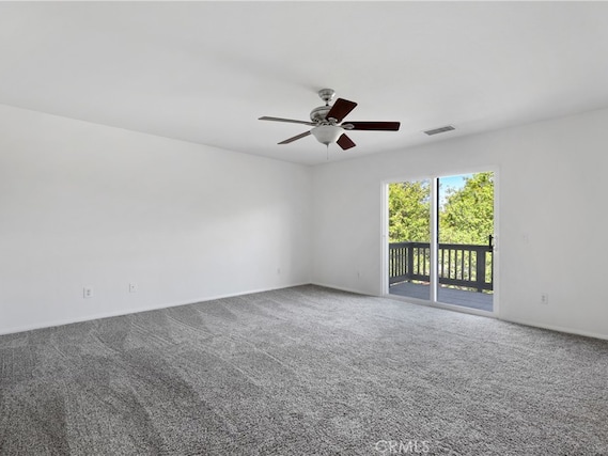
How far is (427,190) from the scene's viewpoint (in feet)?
16.3

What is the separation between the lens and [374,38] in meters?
2.20

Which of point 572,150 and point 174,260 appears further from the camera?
point 174,260

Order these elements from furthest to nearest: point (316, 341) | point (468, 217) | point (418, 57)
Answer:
point (468, 217) → point (316, 341) → point (418, 57)

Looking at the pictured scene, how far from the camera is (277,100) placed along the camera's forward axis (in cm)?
332

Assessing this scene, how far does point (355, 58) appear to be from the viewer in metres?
2.46

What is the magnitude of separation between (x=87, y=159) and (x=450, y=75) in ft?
14.1

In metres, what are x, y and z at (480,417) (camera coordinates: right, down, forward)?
(1.14, 1.21, 2.03)

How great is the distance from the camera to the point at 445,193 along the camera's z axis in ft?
15.8

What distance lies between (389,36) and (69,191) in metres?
4.04

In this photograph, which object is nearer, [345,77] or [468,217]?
[345,77]

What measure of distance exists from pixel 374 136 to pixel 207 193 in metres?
2.78

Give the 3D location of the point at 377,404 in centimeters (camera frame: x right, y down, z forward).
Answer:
(51, 121, 221)

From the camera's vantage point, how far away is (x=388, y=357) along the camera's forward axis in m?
3.00

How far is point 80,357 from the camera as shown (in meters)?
3.07

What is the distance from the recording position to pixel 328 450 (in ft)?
5.80

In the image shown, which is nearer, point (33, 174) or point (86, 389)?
point (86, 389)

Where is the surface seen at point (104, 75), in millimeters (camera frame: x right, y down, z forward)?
(-1703, -1308, 2848)

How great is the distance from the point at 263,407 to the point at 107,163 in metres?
3.77

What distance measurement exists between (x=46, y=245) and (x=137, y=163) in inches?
57.8

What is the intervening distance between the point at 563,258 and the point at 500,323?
1059 mm

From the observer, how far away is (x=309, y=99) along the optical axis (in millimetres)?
3268

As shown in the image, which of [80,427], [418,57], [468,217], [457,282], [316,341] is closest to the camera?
[80,427]
